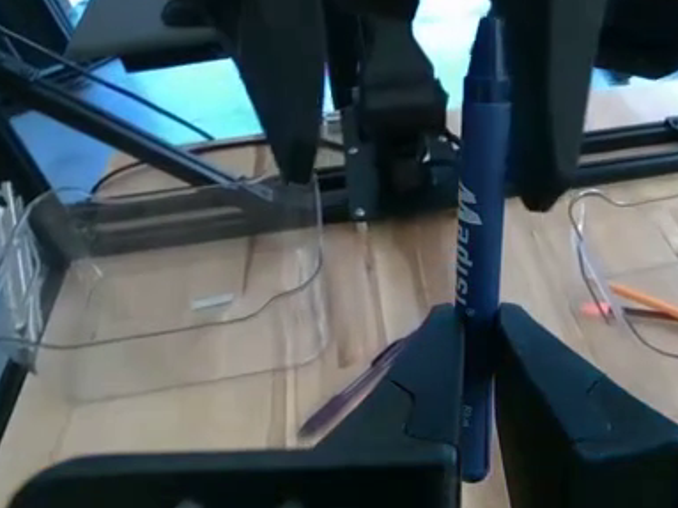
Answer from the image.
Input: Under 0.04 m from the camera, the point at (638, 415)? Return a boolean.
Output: False
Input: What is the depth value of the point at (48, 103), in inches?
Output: That's 20.0 in.
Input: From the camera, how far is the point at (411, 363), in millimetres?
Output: It's roughly 79 mm from the lens.
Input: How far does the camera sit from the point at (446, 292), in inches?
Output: Looks like 20.8 in.
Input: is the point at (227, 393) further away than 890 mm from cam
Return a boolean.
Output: False
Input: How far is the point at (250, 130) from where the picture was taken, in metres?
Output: Somewhere near 0.771 m.
